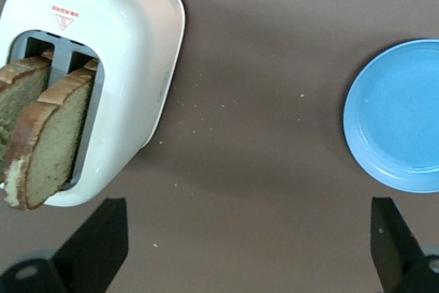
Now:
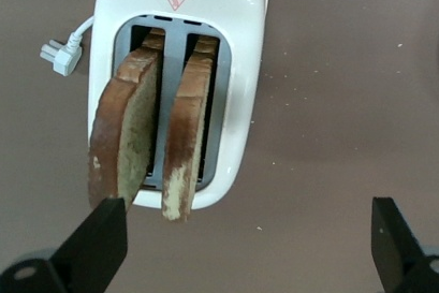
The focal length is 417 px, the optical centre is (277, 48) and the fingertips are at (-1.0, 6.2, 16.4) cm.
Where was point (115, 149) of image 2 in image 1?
out of view
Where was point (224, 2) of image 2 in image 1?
[104, 30]
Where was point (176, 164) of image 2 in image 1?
[15, 157]
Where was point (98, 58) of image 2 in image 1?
out of view
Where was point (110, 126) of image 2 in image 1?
out of view
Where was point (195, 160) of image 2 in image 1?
[43, 158]
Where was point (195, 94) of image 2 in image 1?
[54, 102]
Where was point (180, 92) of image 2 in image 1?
[41, 98]
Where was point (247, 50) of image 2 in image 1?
[119, 74]
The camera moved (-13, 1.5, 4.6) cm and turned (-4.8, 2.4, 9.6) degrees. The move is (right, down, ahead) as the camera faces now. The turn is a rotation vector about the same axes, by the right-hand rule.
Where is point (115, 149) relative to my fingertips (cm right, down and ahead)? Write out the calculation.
In image 1: out of view, so can't triangulate
Depth ≈ 25.2 cm
Right of the camera = (x - centre x) · depth / focal length = (115 - 277) · 25.2 / 417 = -9.8 cm
Down from the camera = (y - centre y) · depth / focal length = (149 - 48) · 25.2 / 417 = 6.1 cm
From the fingertips = (right, down, depth) - fingertips = (-9.8, 6.1, 25.2) - (-1.0, 6.2, 16.4) = (-8.8, -0.1, 8.8) cm
Would the fingertips close on that exact spot? no
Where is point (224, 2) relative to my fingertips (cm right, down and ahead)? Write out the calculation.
In image 1: (104, 30)
Lens distortion: small
With the camera's turn undone = (104, 30) rotated by (4.8, -2.4, -9.6) degrees = (79, 26)
Parallax in x = 79 - 224 = -145 px
Pixels from centre = 79 - 277 = -198 px
Depth = (focal length · move right - pixels from centre · move ahead) / parallax = (417 · (-13) - (-198) · 4.6) / (-145) = (-5421 - (-910.8)) / (-145) = -4510.2 / (-145) = 31.1 cm
Right of the camera = (x - centre x) · depth / focal length = (224 - 277) · 31.1 / 417 = -4.0 cm
Down from the camera = (y - centre y) · depth / focal length = (2 - 48) · 31.1 / 417 = -3.4 cm
From the fingertips = (right, down, depth) - fingertips = (-4.0, -3.4, 31.1) - (-1.0, 6.2, 16.4) = (-3.0, -9.6, 14.7) cm
Would the fingertips close on that exact spot? no
